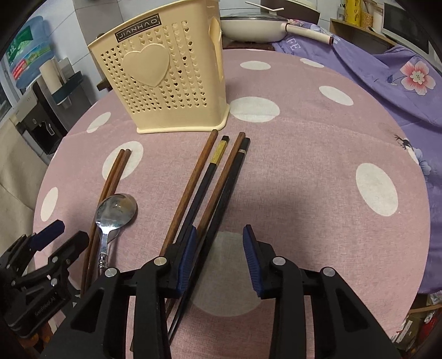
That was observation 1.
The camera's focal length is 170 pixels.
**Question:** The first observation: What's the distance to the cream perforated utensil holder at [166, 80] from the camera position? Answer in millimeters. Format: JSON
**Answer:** {"estimate_mm": 145}

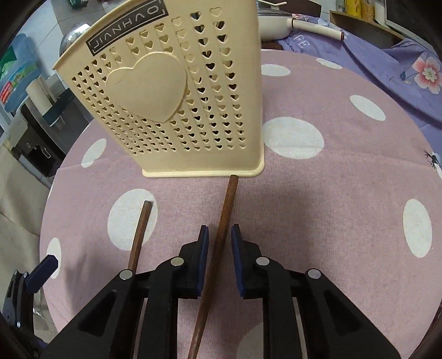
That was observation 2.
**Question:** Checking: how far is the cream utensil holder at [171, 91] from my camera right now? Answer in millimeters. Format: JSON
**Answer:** {"estimate_mm": 83}

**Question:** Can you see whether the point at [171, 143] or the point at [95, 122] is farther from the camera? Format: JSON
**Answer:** {"estimate": "point at [95, 122]"}

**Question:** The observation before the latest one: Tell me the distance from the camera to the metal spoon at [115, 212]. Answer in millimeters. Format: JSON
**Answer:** {"estimate_mm": 143}

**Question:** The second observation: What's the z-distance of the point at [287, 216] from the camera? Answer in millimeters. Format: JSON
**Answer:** {"estimate_mm": 127}

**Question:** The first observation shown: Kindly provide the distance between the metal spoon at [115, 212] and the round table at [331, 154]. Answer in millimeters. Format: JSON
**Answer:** {"estimate_mm": 238}

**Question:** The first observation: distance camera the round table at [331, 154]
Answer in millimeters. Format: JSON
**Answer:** {"estimate_mm": 159}

